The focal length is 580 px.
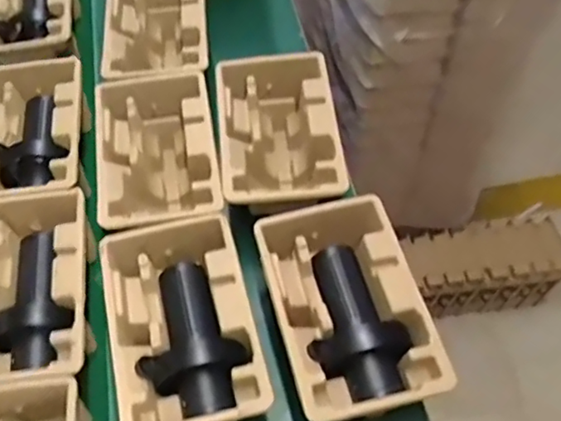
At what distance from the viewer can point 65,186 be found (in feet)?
2.187

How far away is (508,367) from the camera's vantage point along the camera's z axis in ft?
4.805

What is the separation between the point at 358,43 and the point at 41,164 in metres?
0.563

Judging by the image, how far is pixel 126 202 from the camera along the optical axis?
673 millimetres

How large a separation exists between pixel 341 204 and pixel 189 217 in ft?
0.561

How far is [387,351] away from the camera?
59.1 centimetres

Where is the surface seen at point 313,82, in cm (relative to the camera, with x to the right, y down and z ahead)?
(4.1, -16.1, 73.9)

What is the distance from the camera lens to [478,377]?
1442 millimetres

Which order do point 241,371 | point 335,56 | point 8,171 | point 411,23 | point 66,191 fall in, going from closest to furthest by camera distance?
point 241,371
point 66,191
point 8,171
point 411,23
point 335,56

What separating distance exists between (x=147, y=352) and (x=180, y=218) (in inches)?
6.13

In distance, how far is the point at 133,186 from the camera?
69.9 cm

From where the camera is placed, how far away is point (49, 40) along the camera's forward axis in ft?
2.604

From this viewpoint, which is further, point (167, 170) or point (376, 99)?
point (376, 99)

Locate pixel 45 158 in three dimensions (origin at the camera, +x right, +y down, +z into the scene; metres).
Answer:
(-0.299, -0.066, 0.711)

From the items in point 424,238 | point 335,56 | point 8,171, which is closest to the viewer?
point 8,171

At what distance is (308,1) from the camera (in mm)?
1166

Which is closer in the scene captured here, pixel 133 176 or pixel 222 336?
pixel 222 336

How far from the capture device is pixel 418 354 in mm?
559

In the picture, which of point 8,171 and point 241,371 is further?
point 8,171

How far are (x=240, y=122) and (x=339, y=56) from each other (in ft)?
1.305

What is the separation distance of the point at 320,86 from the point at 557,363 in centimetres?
111.5

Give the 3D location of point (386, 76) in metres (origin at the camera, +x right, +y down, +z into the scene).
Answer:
(0.173, -0.220, 0.976)

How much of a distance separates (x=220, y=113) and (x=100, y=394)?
0.368 m
